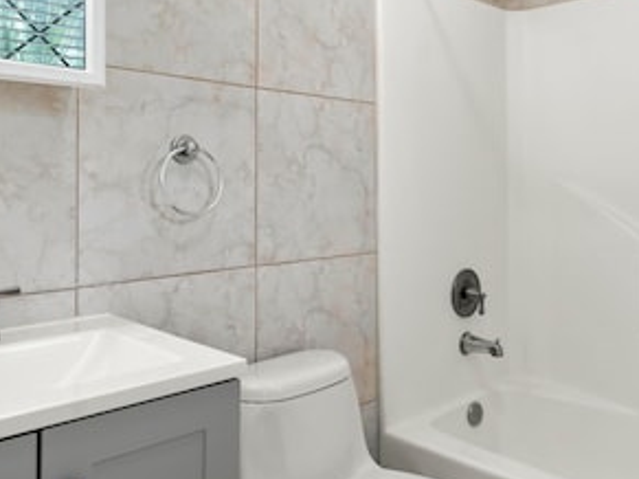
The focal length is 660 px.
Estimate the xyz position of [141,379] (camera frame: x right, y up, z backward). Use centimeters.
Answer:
(-26, -21, -102)

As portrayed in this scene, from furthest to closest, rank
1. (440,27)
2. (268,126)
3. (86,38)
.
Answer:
(440,27) > (268,126) > (86,38)

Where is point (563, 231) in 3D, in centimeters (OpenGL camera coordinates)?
(89, 3, -232)

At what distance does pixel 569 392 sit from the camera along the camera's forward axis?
2320mm

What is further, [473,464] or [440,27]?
[440,27]

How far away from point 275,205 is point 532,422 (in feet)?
4.16

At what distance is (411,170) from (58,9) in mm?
1141

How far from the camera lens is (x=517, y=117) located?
2428 millimetres

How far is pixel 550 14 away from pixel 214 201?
4.95 feet

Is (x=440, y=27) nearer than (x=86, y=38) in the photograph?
No

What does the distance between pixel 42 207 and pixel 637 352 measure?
1845 mm

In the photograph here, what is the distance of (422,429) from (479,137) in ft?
3.36

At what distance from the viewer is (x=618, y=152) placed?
2.17 m

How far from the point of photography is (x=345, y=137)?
6.24ft

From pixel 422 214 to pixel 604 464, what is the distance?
104cm

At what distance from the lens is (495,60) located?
2.37m

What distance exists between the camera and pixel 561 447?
226 cm

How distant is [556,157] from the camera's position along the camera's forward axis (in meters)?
2.33

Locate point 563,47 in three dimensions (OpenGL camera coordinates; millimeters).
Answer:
(890, 700, -2293)

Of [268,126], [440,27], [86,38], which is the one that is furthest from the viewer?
[440,27]

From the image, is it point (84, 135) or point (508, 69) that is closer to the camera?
point (84, 135)

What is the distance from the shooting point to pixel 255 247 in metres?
1.72

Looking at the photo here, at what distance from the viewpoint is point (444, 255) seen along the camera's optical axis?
220 cm
